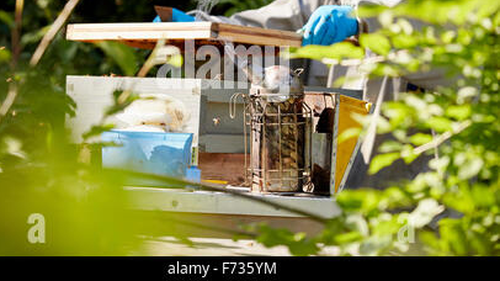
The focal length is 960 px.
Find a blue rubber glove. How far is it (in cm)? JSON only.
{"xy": [329, 26], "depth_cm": 194.4}
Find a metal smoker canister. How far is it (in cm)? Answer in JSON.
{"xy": [277, 133], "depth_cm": 177.7}
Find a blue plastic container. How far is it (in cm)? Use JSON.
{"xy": [148, 154], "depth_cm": 171.8}
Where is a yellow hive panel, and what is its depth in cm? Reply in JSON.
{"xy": [345, 125], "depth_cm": 182.0}
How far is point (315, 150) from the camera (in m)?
1.87
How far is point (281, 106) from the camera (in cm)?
177.2
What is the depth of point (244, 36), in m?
1.82
